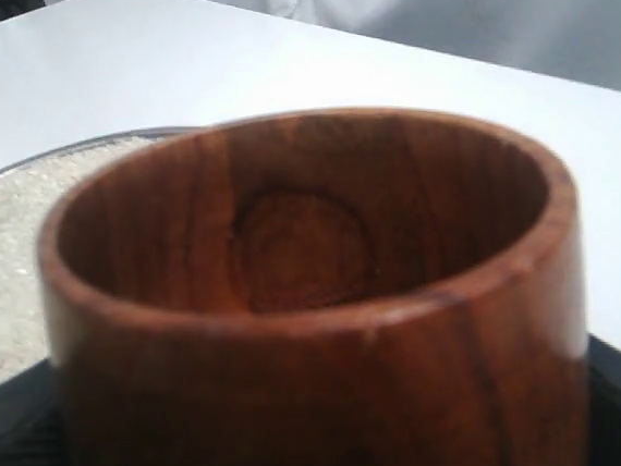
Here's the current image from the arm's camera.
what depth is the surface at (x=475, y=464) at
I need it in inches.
2.5 inches
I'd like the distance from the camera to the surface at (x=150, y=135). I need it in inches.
12.5 inches
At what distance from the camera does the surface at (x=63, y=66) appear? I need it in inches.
22.9 inches
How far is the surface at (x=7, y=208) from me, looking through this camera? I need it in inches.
10.5 inches
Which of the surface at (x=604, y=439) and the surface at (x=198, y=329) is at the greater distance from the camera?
the surface at (x=604, y=439)
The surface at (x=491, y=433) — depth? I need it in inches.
2.5 inches
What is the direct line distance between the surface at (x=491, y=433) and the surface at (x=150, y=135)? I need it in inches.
11.4 inches
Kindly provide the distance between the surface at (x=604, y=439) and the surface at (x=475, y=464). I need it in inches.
1.1 inches
